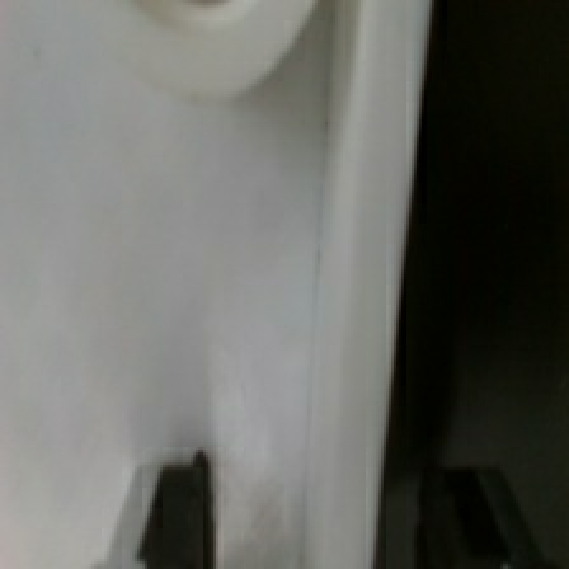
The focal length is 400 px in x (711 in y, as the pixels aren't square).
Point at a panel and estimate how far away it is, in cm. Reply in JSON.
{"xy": [179, 280], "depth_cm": 7.4}
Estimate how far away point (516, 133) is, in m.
0.076
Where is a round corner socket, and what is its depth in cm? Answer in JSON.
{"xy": [217, 36], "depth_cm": 4.4}
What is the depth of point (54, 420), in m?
0.078
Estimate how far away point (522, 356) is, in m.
0.086
